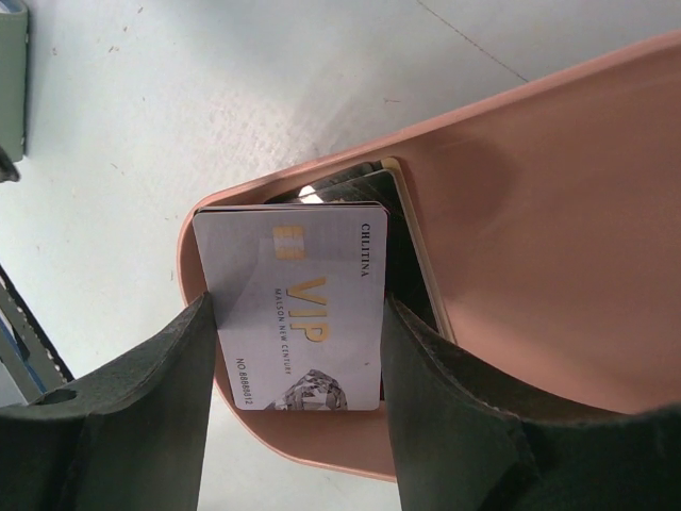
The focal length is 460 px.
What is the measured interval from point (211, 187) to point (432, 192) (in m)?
0.110

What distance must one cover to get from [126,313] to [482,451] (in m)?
0.278

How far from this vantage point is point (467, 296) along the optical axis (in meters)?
0.152

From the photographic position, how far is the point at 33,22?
25.0 centimetres

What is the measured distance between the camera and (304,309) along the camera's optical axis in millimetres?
145

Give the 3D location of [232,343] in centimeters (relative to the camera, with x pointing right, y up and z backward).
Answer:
(-3.7, -3.0, -15.3)

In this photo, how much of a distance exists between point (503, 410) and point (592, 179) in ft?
0.269

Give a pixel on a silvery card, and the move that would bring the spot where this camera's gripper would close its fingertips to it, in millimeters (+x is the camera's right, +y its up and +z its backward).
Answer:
(297,267), offset (0, 13, 12)

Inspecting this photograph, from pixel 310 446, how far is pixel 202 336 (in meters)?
0.073

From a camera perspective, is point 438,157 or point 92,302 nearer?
point 438,157

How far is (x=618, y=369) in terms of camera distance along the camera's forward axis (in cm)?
13.5

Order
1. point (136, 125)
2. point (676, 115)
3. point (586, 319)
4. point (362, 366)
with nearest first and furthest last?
point (676, 115) < point (586, 319) < point (362, 366) < point (136, 125)

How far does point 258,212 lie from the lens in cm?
12.6

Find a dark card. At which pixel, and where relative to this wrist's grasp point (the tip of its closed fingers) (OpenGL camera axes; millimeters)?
(407, 267), offset (35, 13, -8)

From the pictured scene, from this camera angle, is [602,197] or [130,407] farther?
[602,197]

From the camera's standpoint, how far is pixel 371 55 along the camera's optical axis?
5.90 inches

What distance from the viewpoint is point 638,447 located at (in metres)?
0.042

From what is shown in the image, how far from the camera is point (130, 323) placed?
293 mm

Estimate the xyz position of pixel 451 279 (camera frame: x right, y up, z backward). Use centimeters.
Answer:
(3.6, -0.8, -15.4)

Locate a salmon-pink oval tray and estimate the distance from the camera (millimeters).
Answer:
[595, 213], 126 millimeters
